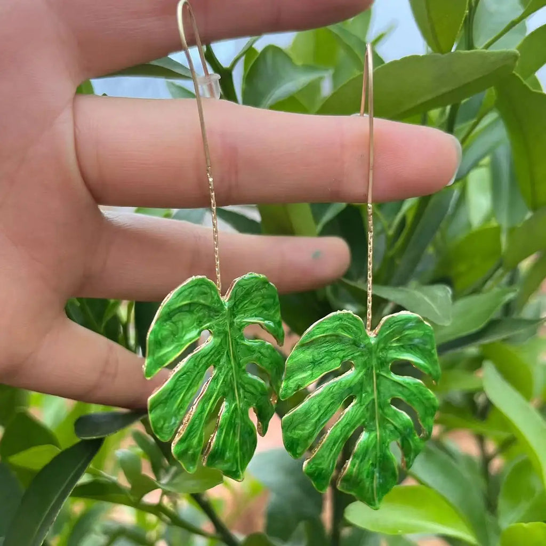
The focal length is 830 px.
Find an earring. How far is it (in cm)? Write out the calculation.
Pixel: (362, 382)
Edges: (352, 494), (368, 45)
Size in pixels = √((368 - 352)² + (494 - 45)²) = 449 px
Real size ≈ 8.3 cm
Depth = focal length · real size / size in pixels = 830 · 8.3 / 449 = 15.3 cm
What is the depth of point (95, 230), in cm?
16.6
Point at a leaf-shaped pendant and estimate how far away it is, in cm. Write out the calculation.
Pixel: (224, 374)
Edges: (206, 464), (235, 279)
Size in pixels = √((235 - 206)² + (464 - 279)²) = 187 px
Real size ≈ 3.4 cm
Depth = focal length · real size / size in pixels = 830 · 3.4 / 187 = 15.1 cm
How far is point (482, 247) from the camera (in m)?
0.19
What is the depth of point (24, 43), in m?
0.15
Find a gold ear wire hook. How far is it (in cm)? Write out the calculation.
Pixel: (369, 197)
Edges: (367, 46), (371, 332)
Size in pixels = √((371 - 367)² + (332 - 46)²) = 286 px
Real size ≈ 5.3 cm
Depth = focal length · real size / size in pixels = 830 · 5.3 / 286 = 15.4 cm
